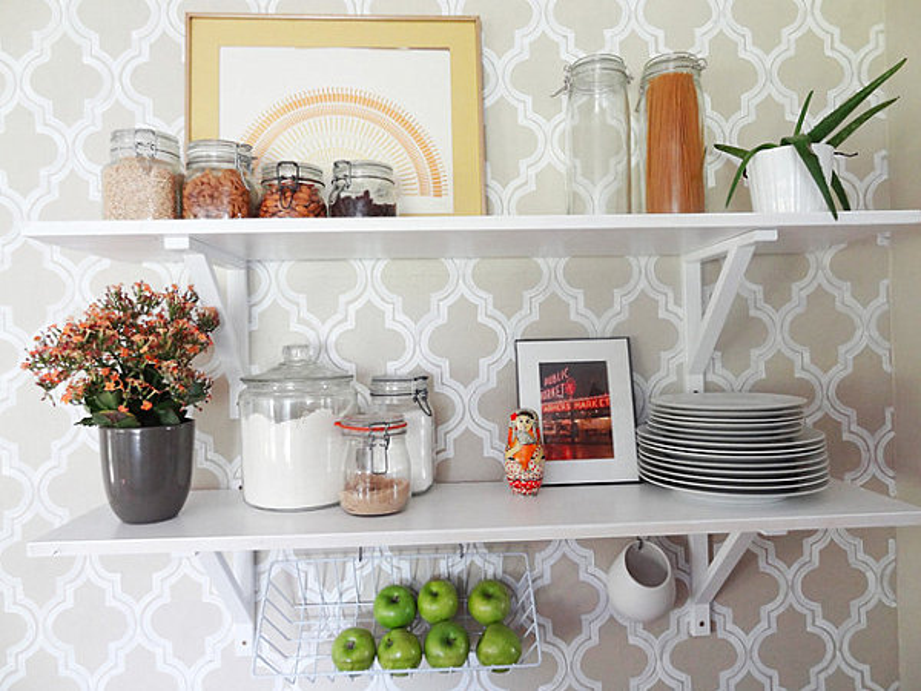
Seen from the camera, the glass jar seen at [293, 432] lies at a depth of 54.3 inches.
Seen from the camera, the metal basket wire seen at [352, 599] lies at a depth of 61.9 inches.
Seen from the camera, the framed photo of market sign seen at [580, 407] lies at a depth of 61.4 inches.
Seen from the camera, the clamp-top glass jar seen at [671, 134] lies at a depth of 54.9 inches.
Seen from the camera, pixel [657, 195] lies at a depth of 54.9 inches.
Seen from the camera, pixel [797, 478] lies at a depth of 53.1 inches.
